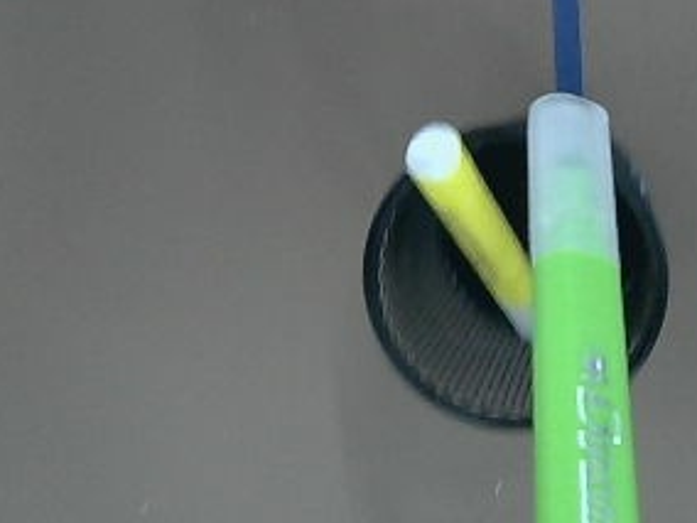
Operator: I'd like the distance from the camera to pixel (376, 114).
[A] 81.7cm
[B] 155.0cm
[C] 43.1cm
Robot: C
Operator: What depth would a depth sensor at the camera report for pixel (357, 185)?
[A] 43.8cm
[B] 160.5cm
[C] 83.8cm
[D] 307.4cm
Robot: A
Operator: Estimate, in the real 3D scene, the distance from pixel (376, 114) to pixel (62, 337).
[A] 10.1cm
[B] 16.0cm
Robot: B
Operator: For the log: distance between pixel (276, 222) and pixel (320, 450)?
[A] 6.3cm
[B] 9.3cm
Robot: B
